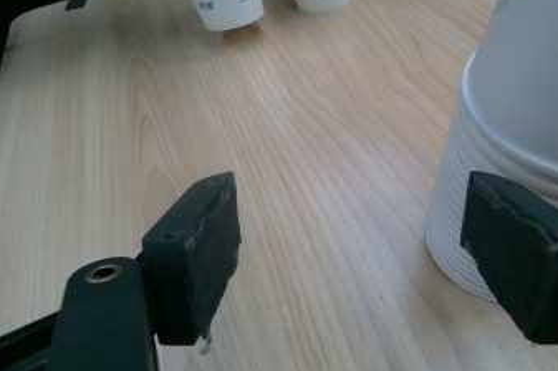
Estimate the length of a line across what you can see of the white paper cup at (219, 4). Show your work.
Physical span ≈ 5.4 cm
Endpoints: (196, 4), (262, 4)
Span in pixels = 262 - 196 = 66 px
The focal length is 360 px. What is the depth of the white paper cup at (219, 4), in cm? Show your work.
Depth = focal length * physical span / span in pixels = 360 * 5.4 / 66 = 29.5 cm
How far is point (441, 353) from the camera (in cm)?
15.7
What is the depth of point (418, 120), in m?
0.243
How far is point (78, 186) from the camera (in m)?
0.240
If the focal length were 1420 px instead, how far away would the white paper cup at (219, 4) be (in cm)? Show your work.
Depth = focal length * physical span / span in pixels = 1420 * 5.4 / 66 = 116.2 cm
